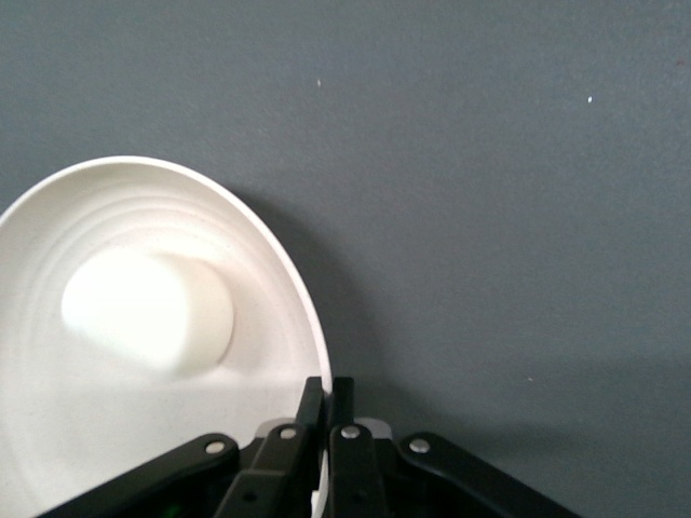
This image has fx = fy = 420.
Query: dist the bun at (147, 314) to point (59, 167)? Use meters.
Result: 0.108 meters
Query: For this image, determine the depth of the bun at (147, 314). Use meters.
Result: 0.169 meters
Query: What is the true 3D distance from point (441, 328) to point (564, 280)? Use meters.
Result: 0.051 meters
